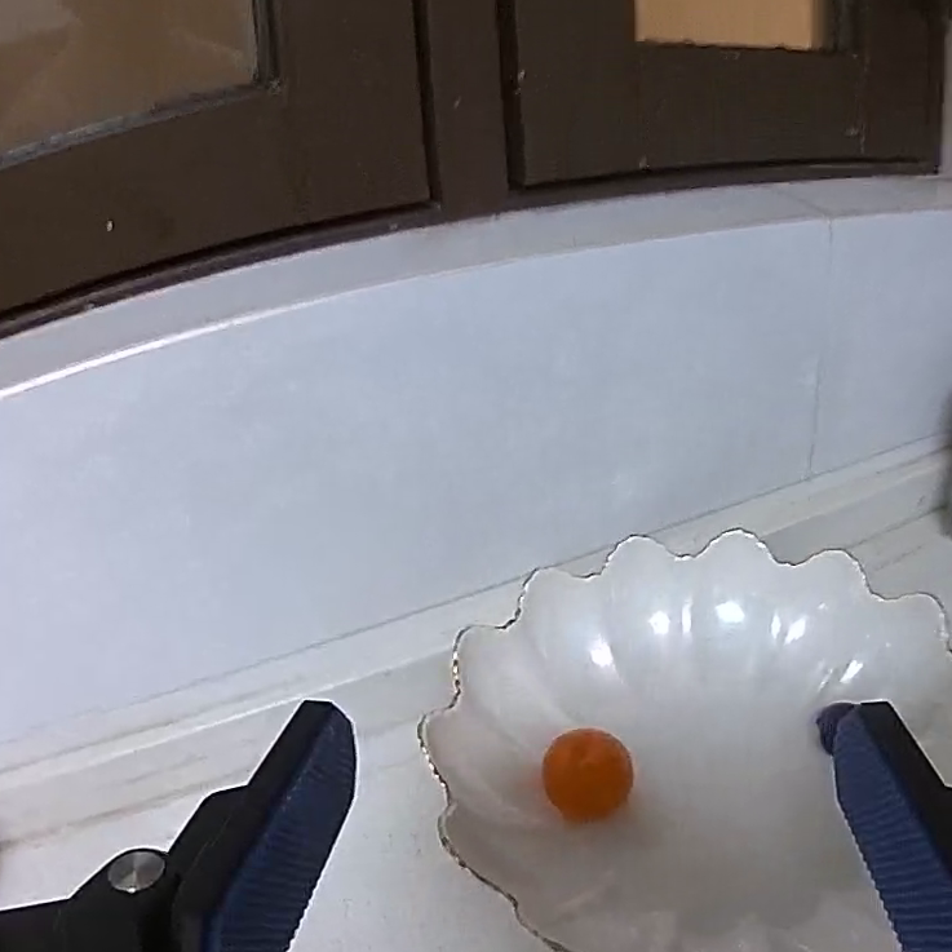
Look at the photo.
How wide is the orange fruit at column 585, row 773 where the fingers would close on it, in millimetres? 44 mm
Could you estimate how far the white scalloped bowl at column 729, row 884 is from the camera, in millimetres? It's about 343 mm away.
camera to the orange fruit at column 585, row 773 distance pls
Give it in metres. 0.369 m from the camera.
